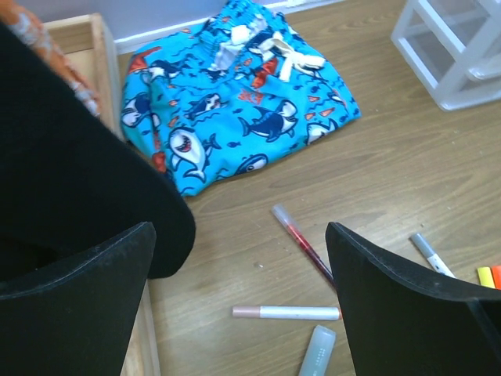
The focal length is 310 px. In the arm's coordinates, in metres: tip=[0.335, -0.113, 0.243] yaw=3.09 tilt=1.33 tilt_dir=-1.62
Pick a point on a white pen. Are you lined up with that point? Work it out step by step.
White pen: at (419, 242)
Going straight down, the gripper lands at: (248, 294)
Error right in the picture ≈ 0.206 m
Error up in the picture ≈ 0.057 m
Picture right, in the arm's axes = (cos(yaw), sin(yaw)) = (cos(3.09), sin(3.09)) = (-0.999, 0.052)
Picture up, in the arm's axes = (-sin(yaw), cos(yaw)) = (-0.052, -0.999)
Move = error right × picture right + error up × picture up = 0.206 × (-0.999, 0.052) + 0.057 × (-0.052, -0.999) = (-0.209, -0.046) m
New position = tip + move = (0.335, -0.113) + (-0.209, -0.046) = (0.126, -0.159) m
Distance to move = √((-0.209)² + (-0.046)²) = 0.214 m
Lined up (within 0.02 m)? 0.214 ≥ 0.02, so no
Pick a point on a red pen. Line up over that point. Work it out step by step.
Red pen: at (279, 211)
Going straight down, the gripper lands at: (248, 294)
Error right in the picture ≈ 0.038 m
Error up in the picture ≈ 0.098 m
Picture right, in the arm's axes = (cos(yaw), sin(yaw)) = (cos(3.09), sin(3.09)) = (-0.999, 0.052)
Picture up, in the arm's axes = (-sin(yaw), cos(yaw)) = (-0.052, -0.999)
Move = error right × picture right + error up × picture up = 0.038 × (-0.999, 0.052) + 0.098 × (-0.052, -0.999) = (-0.043, -0.096) m
New position = tip + move = (0.335, -0.113) + (-0.043, -0.096) = (0.292, -0.209) m
Distance to move = √((-0.043)² + (-0.096)²) = 0.105 m
Already lined up (within 0.02 m)? 0.105 ≥ 0.02, so no
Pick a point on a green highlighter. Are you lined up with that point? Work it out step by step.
Green highlighter: at (322, 341)
Going straight down, the gripper lands at: (248, 294)
Error right in the picture ≈ 0.079 m
Error up in the picture ≈ -0.049 m
Picture right, in the arm's axes = (cos(yaw), sin(yaw)) = (cos(3.09), sin(3.09)) = (-0.999, 0.052)
Picture up, in the arm's axes = (-sin(yaw), cos(yaw)) = (-0.052, -0.999)
Move = error right × picture right + error up × picture up = 0.079 × (-0.999, 0.052) + (-0.049) × (-0.052, -0.999) = (-0.076, 0.053) m
New position = tip + move = (0.335, -0.113) + (-0.076, 0.053) = (0.259, -0.060) m
Distance to move = √((-0.076)² + 0.053²) = 0.093 m
Lined up (within 0.02 m)? 0.093 ≥ 0.02, so no
